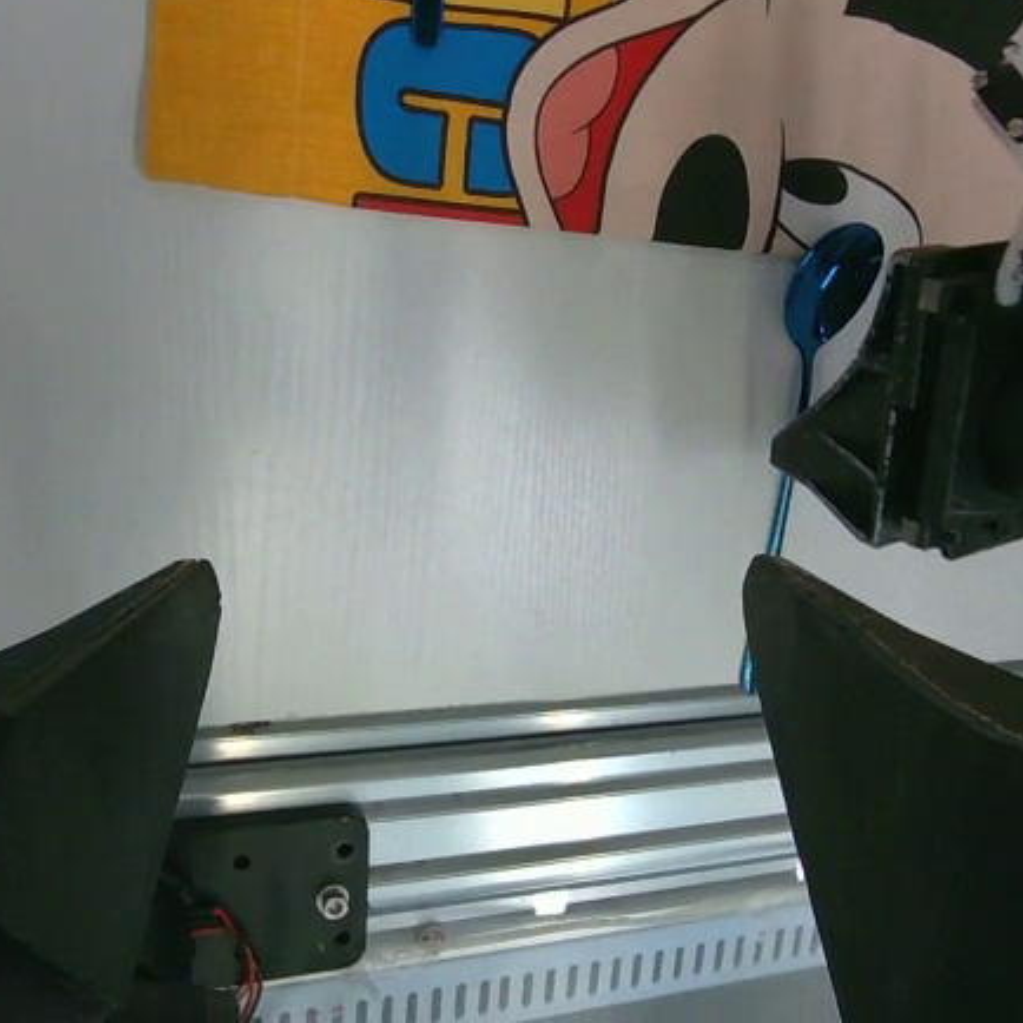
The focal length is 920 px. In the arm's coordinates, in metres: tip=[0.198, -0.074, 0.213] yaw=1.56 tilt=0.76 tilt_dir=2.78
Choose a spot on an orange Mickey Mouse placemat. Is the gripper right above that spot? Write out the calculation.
Orange Mickey Mouse placemat: pixel (644, 69)
Spot straight below the gripper: (316, 425)
Offset right in the picture ~ 0.126 m
Offset up in the picture ~ 0.129 m
Picture right, in the arm's axes = (cos(yaw), sin(yaw)) = (cos(1.56), sin(1.56)) = (0.011, 1.000)
Picture up, in the arm's axes = (-sin(yaw), cos(yaw)) = (-1.000, 0.011)
Move = offset right * picture right + offset up * picture up = 0.126 * (0.011, 1.000) + 0.129 * (-1.000, 0.011) = (-0.128, 0.127) m
New position = tip + move = (0.198, -0.074) + (-0.128, 0.127) = (0.070, 0.053) m
Distance to move = sqrt((-0.128)**2 + 0.127**2) = 0.180 m
Lined up (within 0.02 m)? 0.180 >= 0.02, so no
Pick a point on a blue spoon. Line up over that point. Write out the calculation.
Blue spoon: pixel (833, 279)
Spot straight below the gripper: (316, 425)
Offset right in the picture ~ 0.205 m
Offset up in the picture ~ 0.051 m
Picture right, in the arm's axes = (cos(yaw), sin(yaw)) = (cos(1.56), sin(1.56)) = (0.011, 1.000)
Picture up, in the arm's axes = (-sin(yaw), cos(yaw)) = (-1.000, 0.011)
Move = offset right * picture right + offset up * picture up = 0.205 * (0.011, 1.000) + 0.051 * (-1.000, 0.011) = (-0.049, 0.206) m
New position = tip + move = (0.198, -0.074) + (-0.049, 0.206) = (0.149, 0.132) m
Distance to move = sqrt((-0.049)**2 + 0.206**2) = 0.212 m
Lined up to begin with (within 0.02 m)? 0.212 >= 0.02, so no
